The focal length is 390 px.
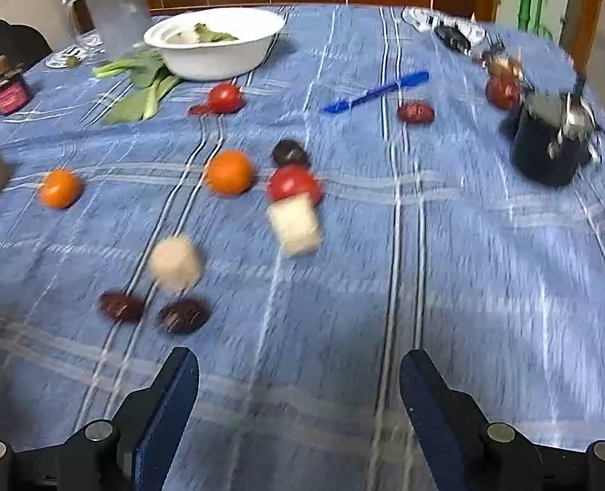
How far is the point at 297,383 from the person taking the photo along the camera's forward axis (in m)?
0.173

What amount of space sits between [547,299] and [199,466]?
19.8 centimetres

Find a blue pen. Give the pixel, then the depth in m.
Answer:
(376, 91), 0.329 m

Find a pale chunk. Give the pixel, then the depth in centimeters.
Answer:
(175, 263), 20.0 centimeters

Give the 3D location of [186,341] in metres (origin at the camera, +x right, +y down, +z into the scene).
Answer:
(-0.061, 0.050, 0.191)

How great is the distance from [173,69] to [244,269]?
0.270 meters

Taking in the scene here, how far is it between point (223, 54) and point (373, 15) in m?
0.267

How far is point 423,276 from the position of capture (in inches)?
8.09

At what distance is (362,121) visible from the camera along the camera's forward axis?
302 mm

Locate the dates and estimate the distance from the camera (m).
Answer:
(184, 315), 0.186 m

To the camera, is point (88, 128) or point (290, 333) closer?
point (290, 333)

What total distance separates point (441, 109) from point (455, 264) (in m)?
0.170

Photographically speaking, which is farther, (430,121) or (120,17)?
(120,17)

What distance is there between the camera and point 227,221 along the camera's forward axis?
24.5 cm

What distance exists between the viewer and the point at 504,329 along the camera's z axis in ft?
0.584

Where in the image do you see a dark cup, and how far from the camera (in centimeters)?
[547, 140], 21.5 centimeters

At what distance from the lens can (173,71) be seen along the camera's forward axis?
1.206 ft

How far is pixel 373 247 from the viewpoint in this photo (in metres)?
0.221

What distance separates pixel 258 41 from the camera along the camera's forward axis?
340 millimetres

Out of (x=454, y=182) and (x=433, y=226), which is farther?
(x=454, y=182)

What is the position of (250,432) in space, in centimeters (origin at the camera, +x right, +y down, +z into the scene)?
(-2.3, 8.4, 15.8)
